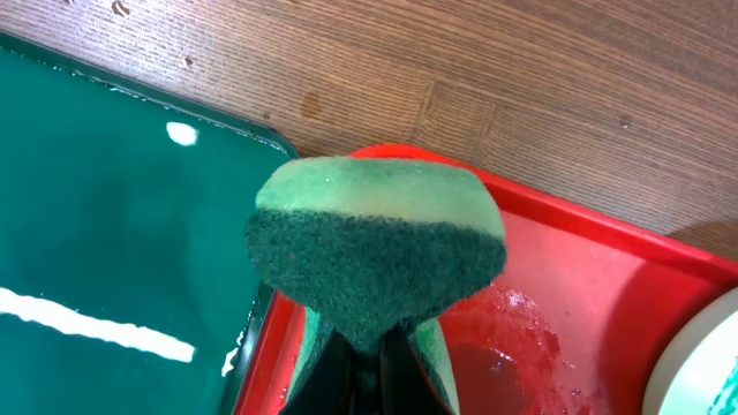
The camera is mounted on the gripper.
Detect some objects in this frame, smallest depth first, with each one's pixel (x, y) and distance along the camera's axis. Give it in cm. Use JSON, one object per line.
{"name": "green tray", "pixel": [129, 285], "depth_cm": 18.9}
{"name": "red tray", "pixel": [585, 304], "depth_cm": 22.5}
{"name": "white bowl", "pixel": [697, 372], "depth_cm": 23.2}

